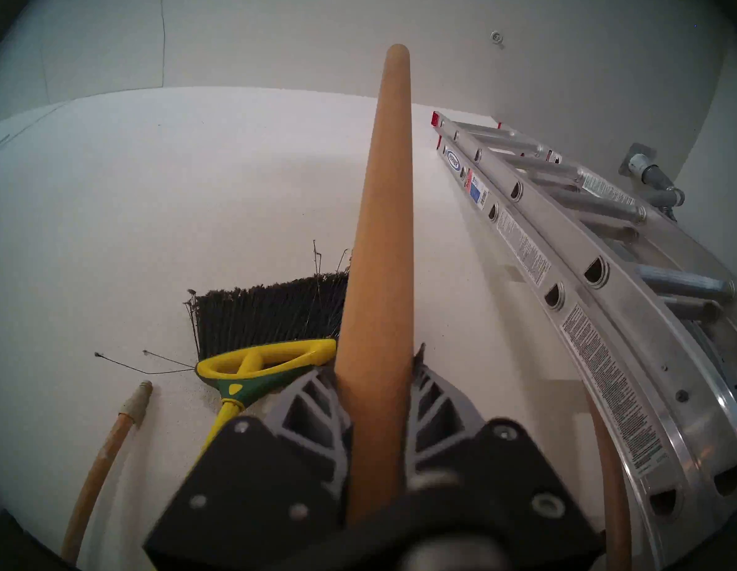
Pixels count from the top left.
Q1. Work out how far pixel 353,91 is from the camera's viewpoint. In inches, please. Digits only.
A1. 70.0

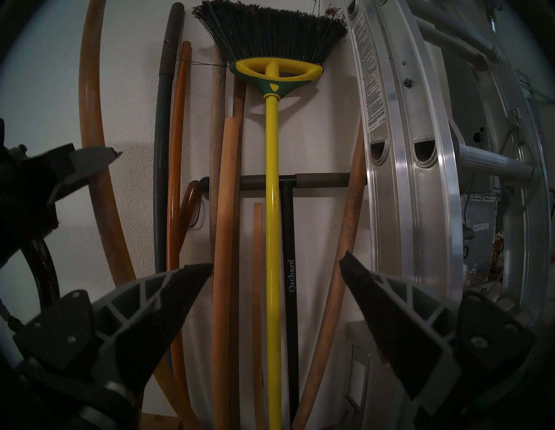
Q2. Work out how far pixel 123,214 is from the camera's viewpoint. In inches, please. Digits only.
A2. 18.3

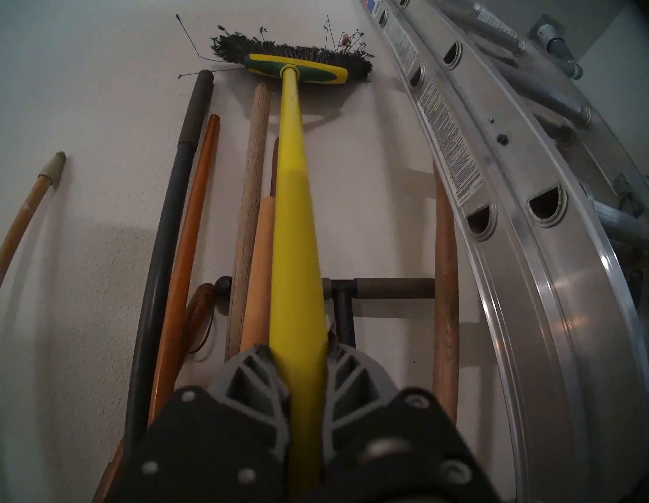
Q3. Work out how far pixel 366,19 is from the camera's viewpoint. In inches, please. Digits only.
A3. 34.9

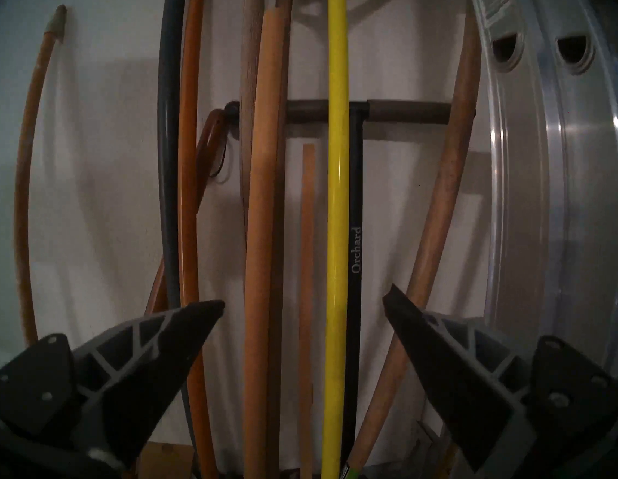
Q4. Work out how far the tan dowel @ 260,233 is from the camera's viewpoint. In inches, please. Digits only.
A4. 12.4

